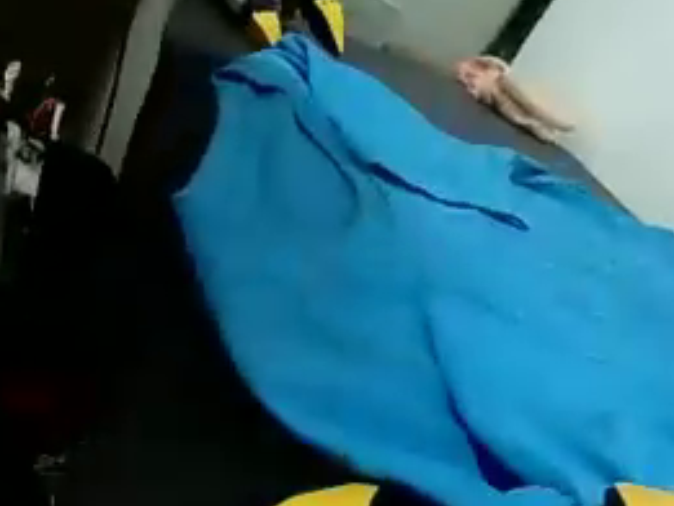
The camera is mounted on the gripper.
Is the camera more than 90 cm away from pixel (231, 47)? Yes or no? no
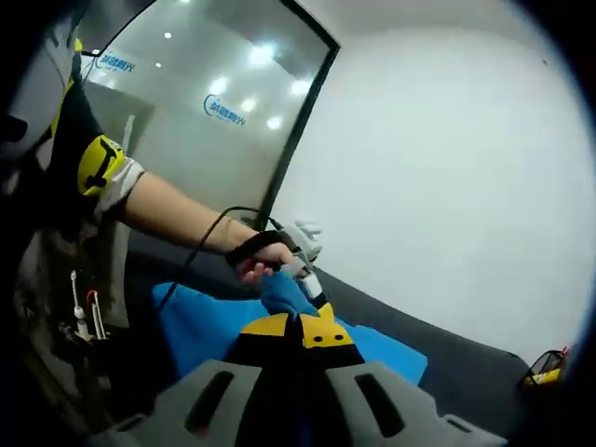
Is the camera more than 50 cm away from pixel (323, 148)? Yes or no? yes
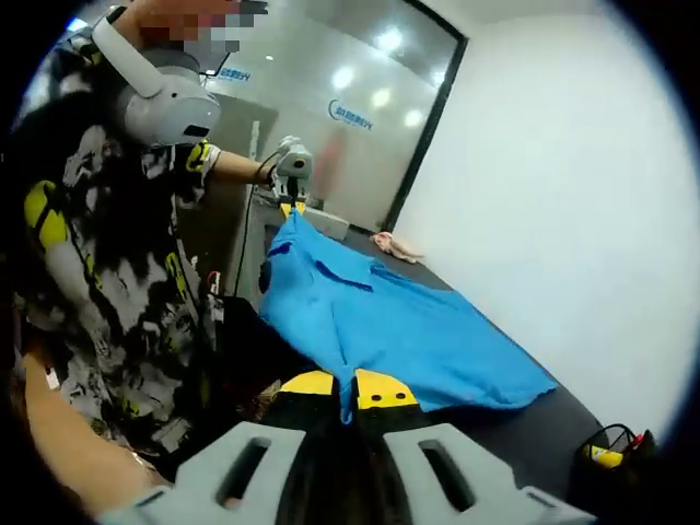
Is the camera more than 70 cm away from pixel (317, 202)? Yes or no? yes
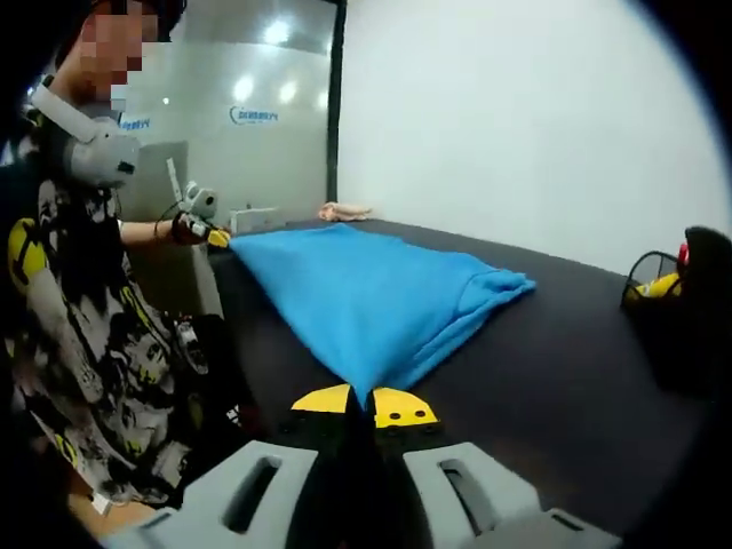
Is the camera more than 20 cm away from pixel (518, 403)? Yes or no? no
